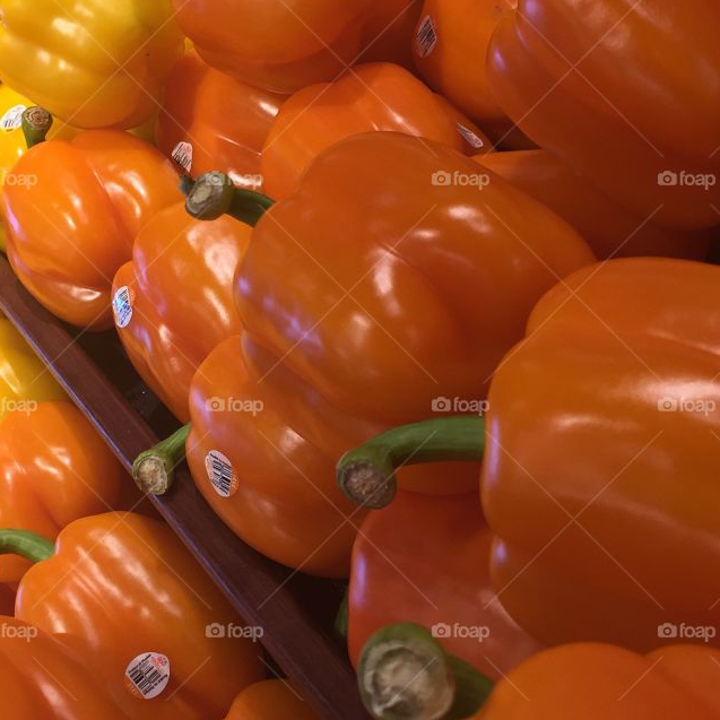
> What's the spatial distance between the yellow bell pepper at column 86, row 27 and the green pepper stem at column 407, row 451? A rough figure will do.
approx. 33 cm
> From this vantage point, how far off is the yellow bell pepper at column 86, row 27? A rough figure will do.
approx. 65 cm
> Tell me which of pixel column 171, row 697 and the green pepper stem at column 407, row 451 sits nearer to the lens.
the green pepper stem at column 407, row 451
> Quick one: depth of pixel column 674, row 395? A rough figure will do.
approx. 35 cm
> Need depth of pixel column 382, row 404 from the camera. A rough figure will do.
approx. 42 cm
> Please tell me the depth of pixel column 176, row 486 as seen from the camera. A rough figure will do.
approx. 55 cm
> Please estimate how far pixel column 171, row 697 lies from pixel column 674, row 395. A rough figure will do.
approx. 28 cm
> Can you estimate how far pixel column 176, row 486 is from pixel column 382, row 404? A rough figure will do.
approx. 15 cm
